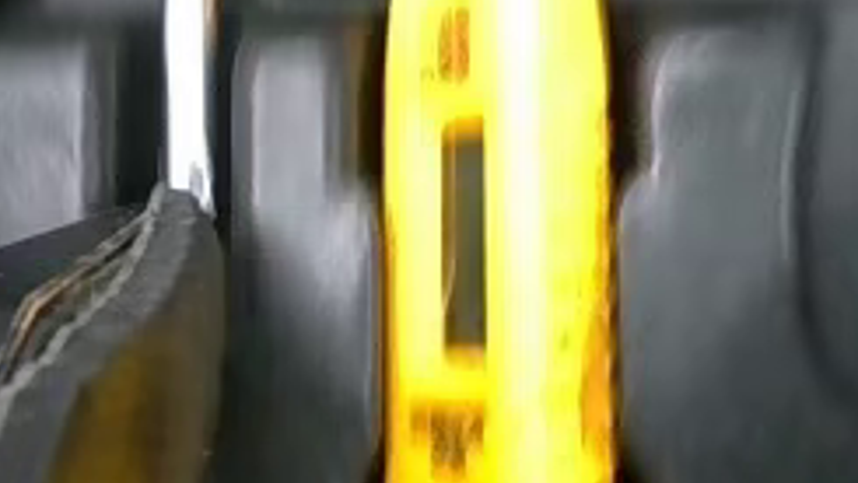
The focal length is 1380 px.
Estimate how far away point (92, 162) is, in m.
0.102
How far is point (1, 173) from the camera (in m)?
0.102
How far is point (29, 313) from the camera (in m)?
0.076
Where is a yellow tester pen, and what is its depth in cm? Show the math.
Location: (495, 61)
Endpoints: (386, 107), (607, 106)
Apparent size = sqrt((607 - 386)**2 + (107 - 106)**2) = 221 px
True size ~ 1.7 cm
Depth = focal length * true size / apparent size = 1380 * 1.7 / 221 = 10.6 cm
